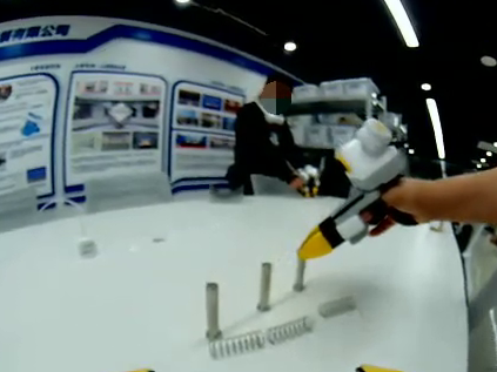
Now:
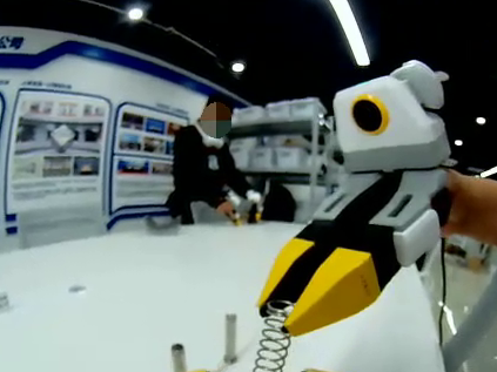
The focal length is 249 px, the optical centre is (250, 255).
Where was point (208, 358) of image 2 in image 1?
[281, 286]
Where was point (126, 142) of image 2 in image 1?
[183, 118]
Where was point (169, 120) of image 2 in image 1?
[225, 97]
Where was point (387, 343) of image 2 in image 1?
[422, 292]
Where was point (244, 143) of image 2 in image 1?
[300, 120]
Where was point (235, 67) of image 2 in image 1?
[287, 46]
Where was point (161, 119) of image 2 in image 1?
[217, 95]
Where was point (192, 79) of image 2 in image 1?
[243, 57]
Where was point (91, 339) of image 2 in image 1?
[181, 273]
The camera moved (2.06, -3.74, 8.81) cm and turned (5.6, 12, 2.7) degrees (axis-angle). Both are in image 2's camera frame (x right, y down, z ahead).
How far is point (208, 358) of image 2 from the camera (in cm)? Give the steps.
In image 1: (281, 286)
Lens distortion: too large to triangulate
Depth ≈ 26.3 cm
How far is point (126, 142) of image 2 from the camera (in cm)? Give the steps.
In image 1: (183, 118)
Lens distortion: too large to triangulate
Depth ≈ 202.9 cm
